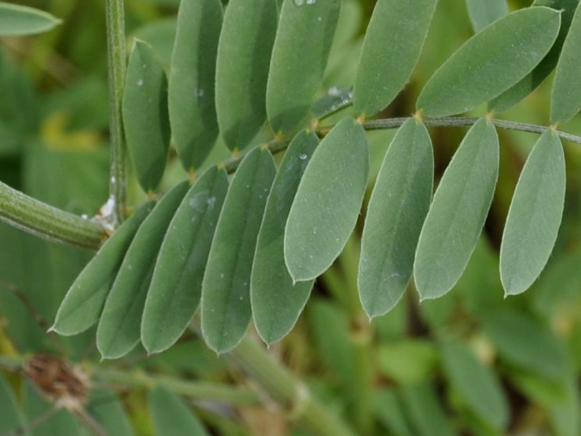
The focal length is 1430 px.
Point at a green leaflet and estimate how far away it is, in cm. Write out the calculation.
Position in the image: (270, 250)
Edges: (268, 344), (300, 132)
Apparent size = √((300 - 268)² + (344 - 132)²) = 214 px
Real size ≈ 3.1 cm
Depth = focal length · real size / apparent size = 1430 · 3.1 / 214 = 20.7 cm
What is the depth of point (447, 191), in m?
0.204
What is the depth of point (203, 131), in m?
0.229
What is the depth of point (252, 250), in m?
0.214
